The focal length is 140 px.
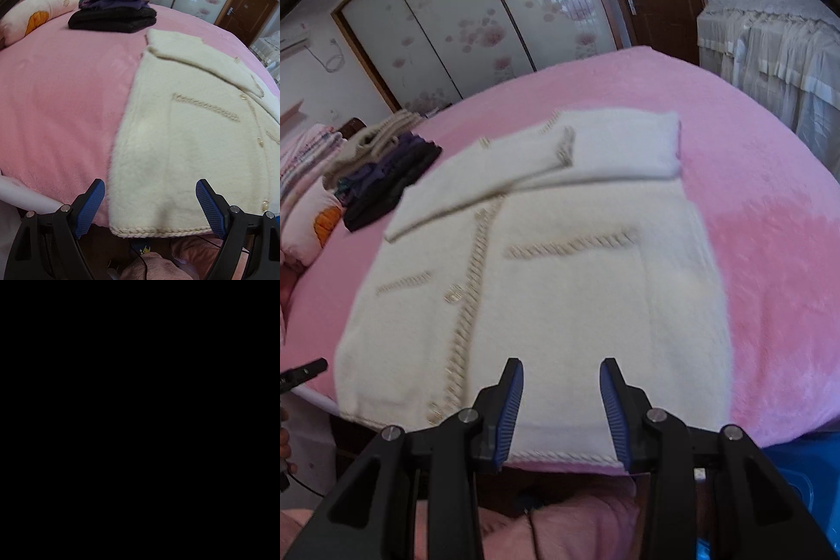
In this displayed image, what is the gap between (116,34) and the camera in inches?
12.86

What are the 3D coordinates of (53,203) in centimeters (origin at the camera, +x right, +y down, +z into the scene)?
(-10.7, 7.5, 12.8)

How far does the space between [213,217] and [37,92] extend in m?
0.30

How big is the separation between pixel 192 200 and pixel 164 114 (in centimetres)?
12.4

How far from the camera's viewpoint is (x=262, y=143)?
0.20 metres

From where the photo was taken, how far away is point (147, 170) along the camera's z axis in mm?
155

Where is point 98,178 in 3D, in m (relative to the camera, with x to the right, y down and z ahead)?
(-0.036, 0.033, 0.109)

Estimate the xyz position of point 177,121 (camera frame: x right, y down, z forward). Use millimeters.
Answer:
(55, -27, 192)

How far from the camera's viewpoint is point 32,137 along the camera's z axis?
0.505ft

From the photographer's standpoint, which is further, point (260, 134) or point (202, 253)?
point (202, 253)

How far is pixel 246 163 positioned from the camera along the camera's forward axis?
0.18m

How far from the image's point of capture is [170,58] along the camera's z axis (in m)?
0.27

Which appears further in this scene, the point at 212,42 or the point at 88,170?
the point at 212,42

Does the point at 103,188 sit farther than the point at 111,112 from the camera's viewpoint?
No

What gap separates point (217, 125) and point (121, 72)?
0.651ft

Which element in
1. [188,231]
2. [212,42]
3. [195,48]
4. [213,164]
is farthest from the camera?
[212,42]

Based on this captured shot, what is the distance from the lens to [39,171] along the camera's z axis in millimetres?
141

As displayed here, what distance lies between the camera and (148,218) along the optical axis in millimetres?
138

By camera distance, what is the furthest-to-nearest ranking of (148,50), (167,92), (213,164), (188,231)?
(148,50) → (167,92) → (213,164) → (188,231)

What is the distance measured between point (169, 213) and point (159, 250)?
0.54m

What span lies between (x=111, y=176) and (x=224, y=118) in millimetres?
216

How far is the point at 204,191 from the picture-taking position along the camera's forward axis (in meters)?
0.09

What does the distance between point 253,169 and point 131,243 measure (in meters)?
0.57
